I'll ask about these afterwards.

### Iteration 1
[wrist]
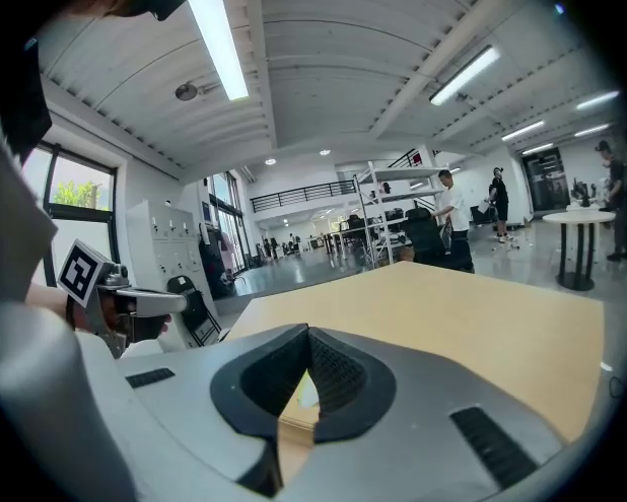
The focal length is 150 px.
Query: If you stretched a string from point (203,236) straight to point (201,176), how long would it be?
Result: 1.08 meters
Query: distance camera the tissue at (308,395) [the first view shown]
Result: 0.23 meters

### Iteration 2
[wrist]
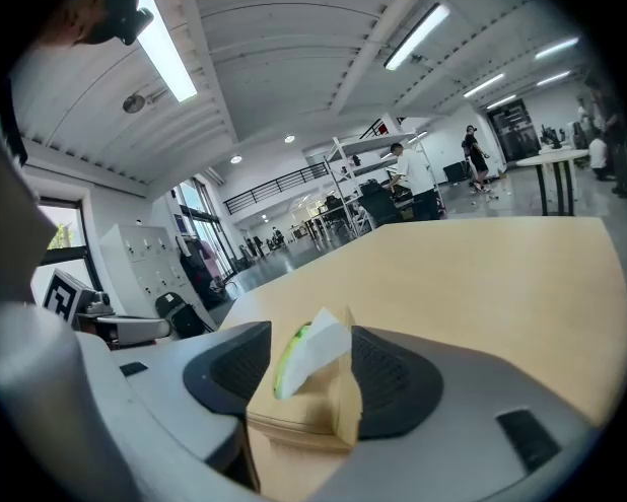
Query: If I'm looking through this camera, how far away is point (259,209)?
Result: 4.13 meters
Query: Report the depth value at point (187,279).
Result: 1.77 meters
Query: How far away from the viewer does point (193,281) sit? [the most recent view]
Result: 2.34 meters
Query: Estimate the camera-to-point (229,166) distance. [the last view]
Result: 3.74 meters
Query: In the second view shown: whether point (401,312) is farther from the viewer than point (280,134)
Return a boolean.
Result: false
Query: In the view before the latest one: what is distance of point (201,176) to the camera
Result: 2.19 meters
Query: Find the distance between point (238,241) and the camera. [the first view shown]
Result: 4.12 meters
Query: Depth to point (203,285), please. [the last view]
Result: 2.41 meters
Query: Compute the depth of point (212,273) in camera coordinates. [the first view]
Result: 2.57 meters
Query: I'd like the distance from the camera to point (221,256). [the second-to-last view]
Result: 2.89 meters
